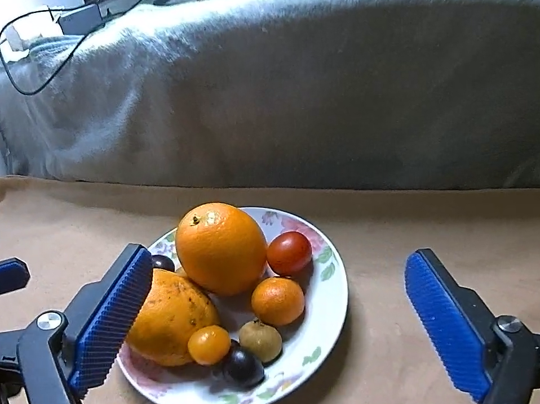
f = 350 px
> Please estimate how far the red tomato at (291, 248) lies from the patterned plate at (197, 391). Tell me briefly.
I get 11.9 cm.
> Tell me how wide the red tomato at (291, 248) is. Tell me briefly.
That'd be about 3.3 cm.
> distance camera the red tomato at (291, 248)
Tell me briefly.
Its depth is about 23.8 cm.
